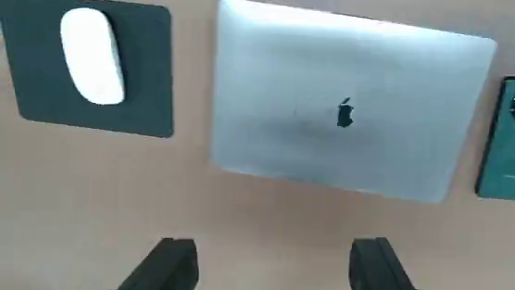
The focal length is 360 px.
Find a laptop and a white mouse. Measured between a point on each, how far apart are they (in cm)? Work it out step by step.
Laptop: at (348, 102), depth ≈ 42.6 cm
White mouse: at (89, 44), depth ≈ 42.4 cm
Difference in the image plane ≈ 31.7 cm
Depth difference = 42.6 − 42.4 = 0.2 cm
Distance = √(difference in the image plane² + depth difference²) = √(31.7² + 0.2²) = 31.7 cm
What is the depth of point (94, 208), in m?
0.525
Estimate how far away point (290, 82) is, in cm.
42.3
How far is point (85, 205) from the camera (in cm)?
52.5
